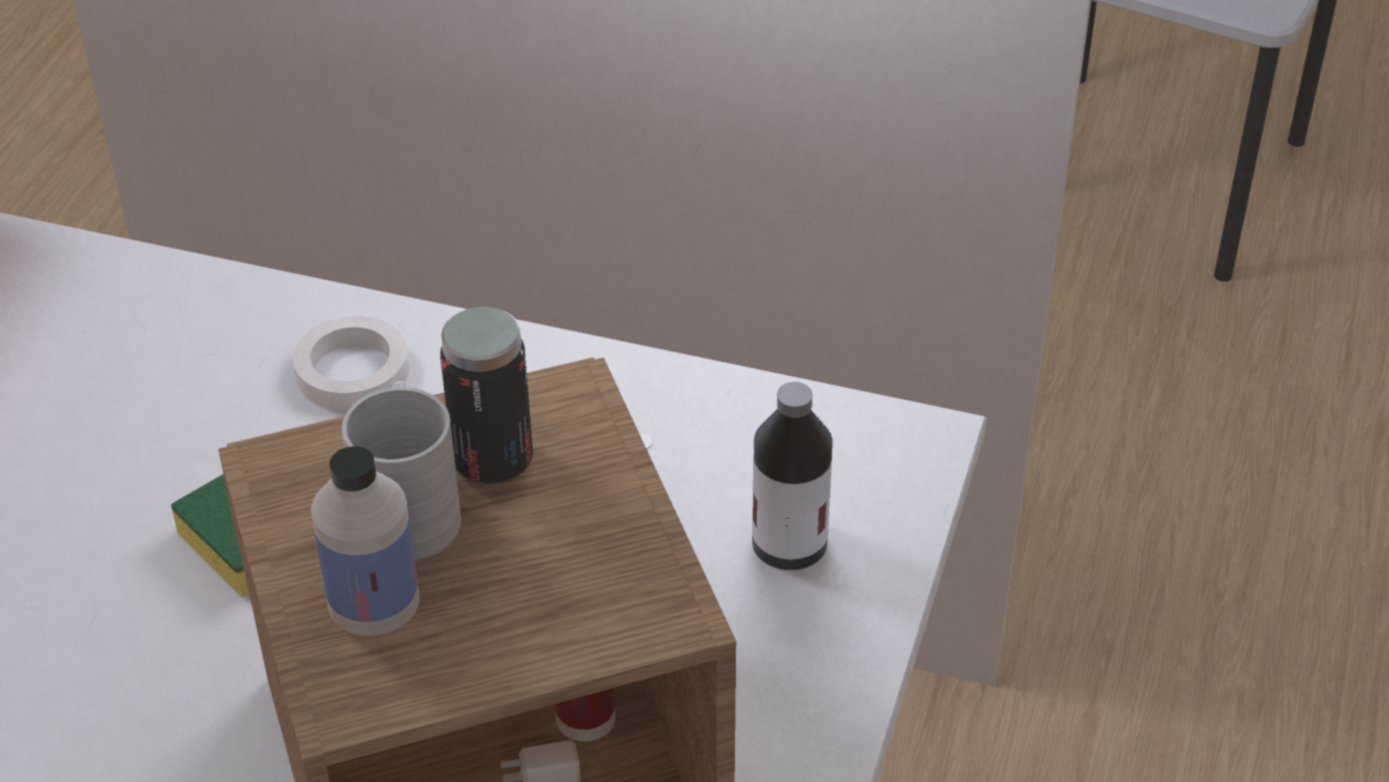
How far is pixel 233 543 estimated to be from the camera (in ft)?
6.425

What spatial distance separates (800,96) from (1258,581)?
3.551ft

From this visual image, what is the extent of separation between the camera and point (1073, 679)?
113.74 inches

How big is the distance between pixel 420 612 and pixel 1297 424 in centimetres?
195.0

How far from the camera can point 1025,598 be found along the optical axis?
298.8 cm

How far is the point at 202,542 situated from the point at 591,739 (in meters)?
0.404

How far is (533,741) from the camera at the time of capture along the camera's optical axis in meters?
1.830

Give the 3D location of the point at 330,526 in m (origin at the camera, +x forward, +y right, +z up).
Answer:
(1.508, -0.243, -0.091)

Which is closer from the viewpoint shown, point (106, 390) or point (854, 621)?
point (854, 621)

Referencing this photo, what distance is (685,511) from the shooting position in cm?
203.4

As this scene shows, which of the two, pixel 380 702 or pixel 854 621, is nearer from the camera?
pixel 380 702

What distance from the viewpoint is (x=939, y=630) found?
284.0 centimetres

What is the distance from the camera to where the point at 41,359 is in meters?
2.185

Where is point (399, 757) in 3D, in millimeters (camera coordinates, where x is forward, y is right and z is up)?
(1819, -238, -296)

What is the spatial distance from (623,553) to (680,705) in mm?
170

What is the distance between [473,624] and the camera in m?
1.580

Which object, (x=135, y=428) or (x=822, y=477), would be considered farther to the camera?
(x=135, y=428)
